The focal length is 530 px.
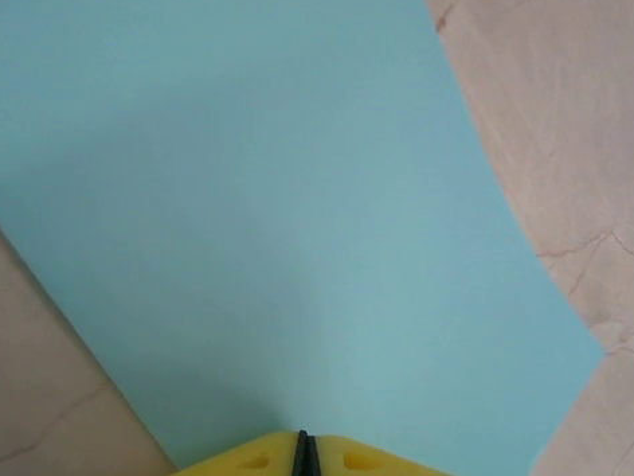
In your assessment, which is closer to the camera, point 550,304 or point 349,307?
point 349,307

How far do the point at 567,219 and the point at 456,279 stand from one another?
0.05m

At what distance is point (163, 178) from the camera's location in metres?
0.08

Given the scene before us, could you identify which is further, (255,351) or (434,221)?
(434,221)

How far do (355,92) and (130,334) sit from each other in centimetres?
6.1

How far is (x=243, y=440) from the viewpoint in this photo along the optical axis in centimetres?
8.7

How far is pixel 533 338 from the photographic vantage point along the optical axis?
0.453ft

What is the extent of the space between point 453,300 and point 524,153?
4.5 cm

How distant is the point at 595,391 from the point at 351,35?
4.97 inches

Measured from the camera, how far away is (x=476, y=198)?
124 millimetres

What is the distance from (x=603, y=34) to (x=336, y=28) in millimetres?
104

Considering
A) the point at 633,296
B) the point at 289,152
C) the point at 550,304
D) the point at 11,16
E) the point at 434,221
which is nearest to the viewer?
the point at 11,16

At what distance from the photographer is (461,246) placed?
121 millimetres

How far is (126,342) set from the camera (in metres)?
0.08

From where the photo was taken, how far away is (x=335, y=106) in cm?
10.0

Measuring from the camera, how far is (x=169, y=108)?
0.08m

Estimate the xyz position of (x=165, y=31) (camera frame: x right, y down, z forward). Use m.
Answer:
(-0.023, -0.032, 0.081)

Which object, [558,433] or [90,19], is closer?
[90,19]

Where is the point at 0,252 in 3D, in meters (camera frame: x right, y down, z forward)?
(-0.041, 0.002, 0.067)

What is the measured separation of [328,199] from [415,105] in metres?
0.03

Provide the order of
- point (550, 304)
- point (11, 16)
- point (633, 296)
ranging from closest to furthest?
point (11, 16) < point (550, 304) < point (633, 296)

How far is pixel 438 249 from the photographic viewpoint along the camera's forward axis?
0.12m

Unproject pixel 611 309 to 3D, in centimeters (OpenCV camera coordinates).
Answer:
(9.1, 2.2, 16.3)
